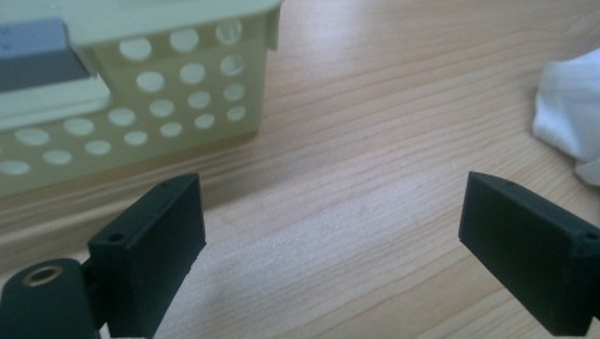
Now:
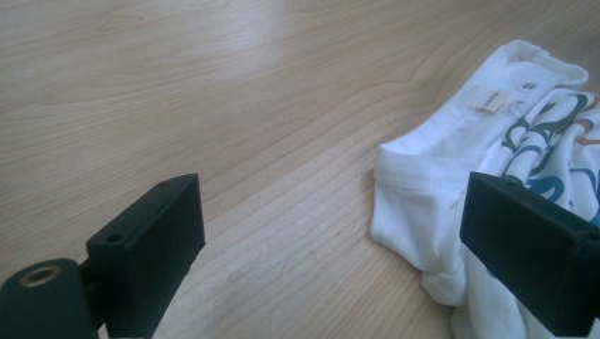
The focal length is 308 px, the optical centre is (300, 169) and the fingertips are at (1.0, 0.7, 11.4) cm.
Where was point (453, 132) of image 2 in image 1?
out of view
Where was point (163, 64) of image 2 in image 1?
out of view
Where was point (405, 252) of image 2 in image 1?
[565, 142]
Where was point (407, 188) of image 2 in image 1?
[582, 89]
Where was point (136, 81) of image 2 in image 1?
out of view
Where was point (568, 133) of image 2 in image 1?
out of view
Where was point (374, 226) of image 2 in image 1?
[536, 122]
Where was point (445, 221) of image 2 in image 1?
out of view
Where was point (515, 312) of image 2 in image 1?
out of view
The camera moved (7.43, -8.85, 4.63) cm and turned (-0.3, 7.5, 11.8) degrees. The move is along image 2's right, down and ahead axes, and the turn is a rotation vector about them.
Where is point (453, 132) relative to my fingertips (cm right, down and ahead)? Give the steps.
In image 1: out of view, so can't triangulate
Depth by eye ≈ 17.1 cm
Right of the camera = (x − centre x) × depth ÷ focal length = (453 − 300) × 17.1 ÷ 308 = 8.5 cm
Down from the camera = (y − centre y) × depth ÷ focal length = (132 − 169) × 17.1 ÷ 308 = -2.1 cm
From the fingertips = (right, down, depth) − fingertips = (8.5, -2.1, 17.1) − (1.0, 0.7, 11.4) = (7.5, -2.8, 5.7) cm
Between the fingers? no
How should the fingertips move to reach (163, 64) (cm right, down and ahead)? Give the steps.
In image 1: out of view, so can't triangulate
Depth by eye ≈ 21.2 cm
Right of the camera = (x − centre x) × depth ÷ focal length = (163 − 300) × 21.2 ÷ 308 = -9.4 cm
Down from the camera = (y − centre y) × depth ÷ focal length = (64 − 169) × 21.2 ÷ 308 = -7.2 cm
From the fingertips = (right, down, depth) − fingertips = (-9.4, -7.2, 21.2) − (1.0, 0.7, 11.4) = (-10.4, -7.9, 9.8) cm
Between the fingers? no
